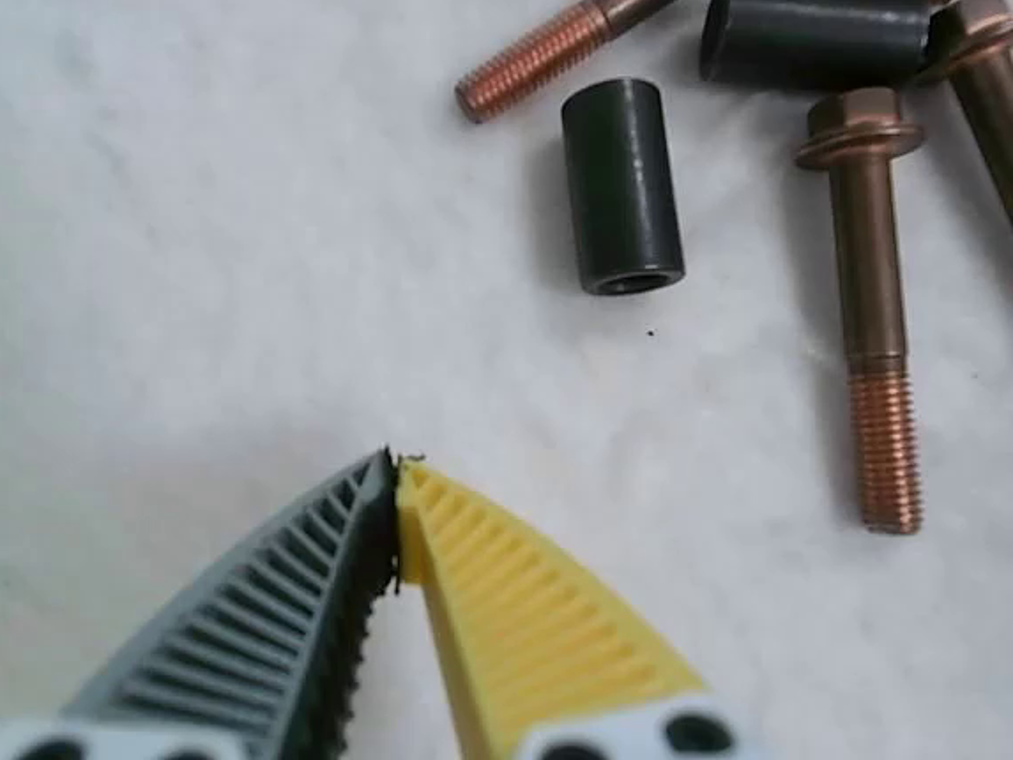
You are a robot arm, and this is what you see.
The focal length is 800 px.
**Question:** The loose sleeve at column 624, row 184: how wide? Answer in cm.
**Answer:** 1.8 centimeters

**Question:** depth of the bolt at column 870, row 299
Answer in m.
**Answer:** 0.137 meters

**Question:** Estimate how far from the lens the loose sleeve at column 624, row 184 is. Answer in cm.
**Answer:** 13.7 centimeters

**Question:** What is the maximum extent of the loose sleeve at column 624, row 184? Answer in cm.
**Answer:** 3.7 centimeters

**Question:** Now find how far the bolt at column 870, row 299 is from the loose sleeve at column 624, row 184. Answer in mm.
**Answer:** 46 millimeters

